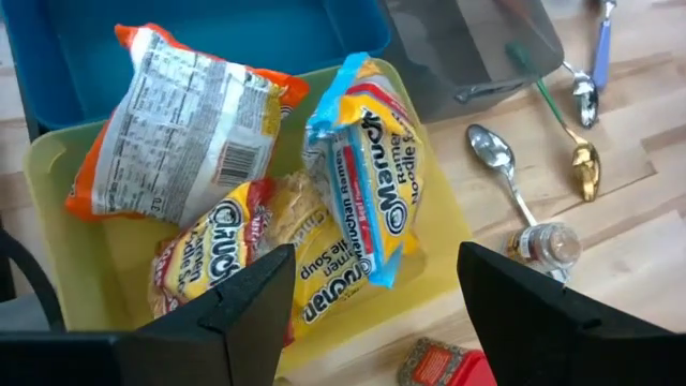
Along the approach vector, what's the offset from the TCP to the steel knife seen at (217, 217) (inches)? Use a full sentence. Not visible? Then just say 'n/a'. n/a
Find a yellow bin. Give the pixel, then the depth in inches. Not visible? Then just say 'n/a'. (54, 204), 8.0 inches
